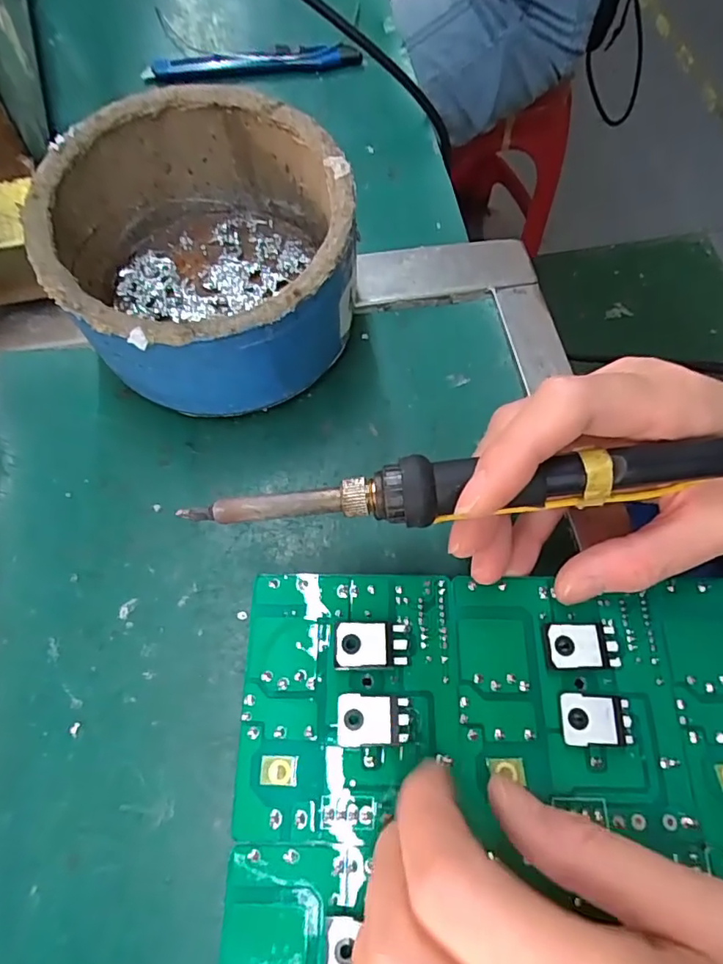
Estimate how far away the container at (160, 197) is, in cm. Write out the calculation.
Endpoints: (24, 237), (359, 237)
Physical size ≈ 14.4 cm
Apparent size = 359 − 24 = 335 px
Focal length ≈ 540 px
Depth = focal length × physical size / apparent size = 540 × 14.4 / 335 = 23.2 cm
